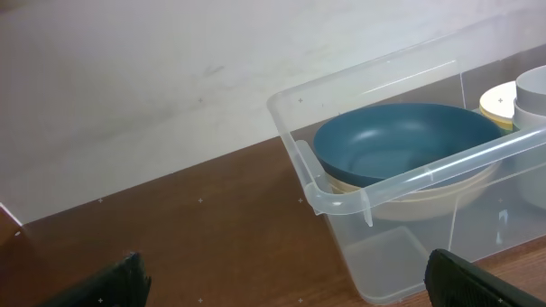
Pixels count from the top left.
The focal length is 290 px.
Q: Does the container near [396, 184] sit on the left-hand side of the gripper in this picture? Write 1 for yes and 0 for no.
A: 0
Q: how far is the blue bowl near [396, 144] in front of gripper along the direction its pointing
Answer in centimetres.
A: Approx. 31.1 centimetres.
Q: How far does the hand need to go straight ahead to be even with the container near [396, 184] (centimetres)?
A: 8.2 centimetres more.
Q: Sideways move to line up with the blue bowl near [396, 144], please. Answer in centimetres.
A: Roughly 15.0 centimetres to the right for the blue bowl near [396, 144].
